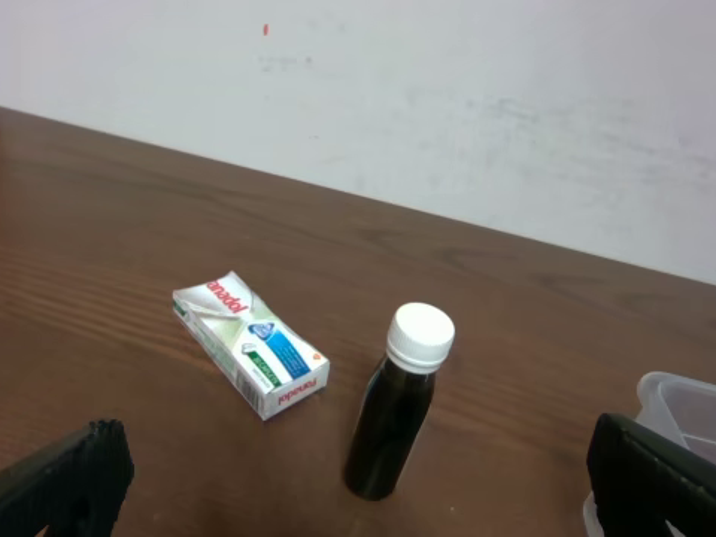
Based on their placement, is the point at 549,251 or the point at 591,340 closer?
the point at 591,340

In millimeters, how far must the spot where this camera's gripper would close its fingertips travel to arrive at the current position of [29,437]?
242

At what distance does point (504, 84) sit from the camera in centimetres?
52.6

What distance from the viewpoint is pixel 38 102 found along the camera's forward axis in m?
0.61

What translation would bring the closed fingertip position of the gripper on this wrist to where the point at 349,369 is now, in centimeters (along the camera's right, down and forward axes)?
(-0.3, 3.9, 25.6)

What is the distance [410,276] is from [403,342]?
261 mm

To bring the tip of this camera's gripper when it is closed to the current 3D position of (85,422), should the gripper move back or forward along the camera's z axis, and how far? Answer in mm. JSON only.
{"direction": "forward", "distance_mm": 173}

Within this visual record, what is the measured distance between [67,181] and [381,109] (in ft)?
1.14

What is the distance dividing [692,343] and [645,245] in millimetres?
156

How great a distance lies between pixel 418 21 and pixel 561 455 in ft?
1.42

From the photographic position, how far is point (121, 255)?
1.345ft

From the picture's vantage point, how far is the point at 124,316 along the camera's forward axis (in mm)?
347

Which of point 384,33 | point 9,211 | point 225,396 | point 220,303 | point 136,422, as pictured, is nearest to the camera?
point 136,422

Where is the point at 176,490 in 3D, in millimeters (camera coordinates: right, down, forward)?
(-94, 115, 247)

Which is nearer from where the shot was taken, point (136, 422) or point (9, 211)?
point (136, 422)

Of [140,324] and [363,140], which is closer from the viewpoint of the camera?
[140,324]

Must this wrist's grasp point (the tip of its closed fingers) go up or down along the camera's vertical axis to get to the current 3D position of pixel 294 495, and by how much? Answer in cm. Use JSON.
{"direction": "down", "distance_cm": 8.8}

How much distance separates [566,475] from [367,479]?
0.14 metres

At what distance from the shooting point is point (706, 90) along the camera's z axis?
503mm

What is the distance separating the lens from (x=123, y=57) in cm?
57.1

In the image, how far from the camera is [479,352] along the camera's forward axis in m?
0.40

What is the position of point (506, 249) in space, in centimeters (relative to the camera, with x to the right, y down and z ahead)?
(17.4, -2.2, 57.1)

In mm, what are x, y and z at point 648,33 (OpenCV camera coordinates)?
(290, -235, 486)

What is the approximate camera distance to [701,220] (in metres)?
0.57

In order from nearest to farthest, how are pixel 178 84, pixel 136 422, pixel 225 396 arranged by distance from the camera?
pixel 136 422 < pixel 225 396 < pixel 178 84

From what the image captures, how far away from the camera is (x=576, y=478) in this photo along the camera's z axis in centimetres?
31.0
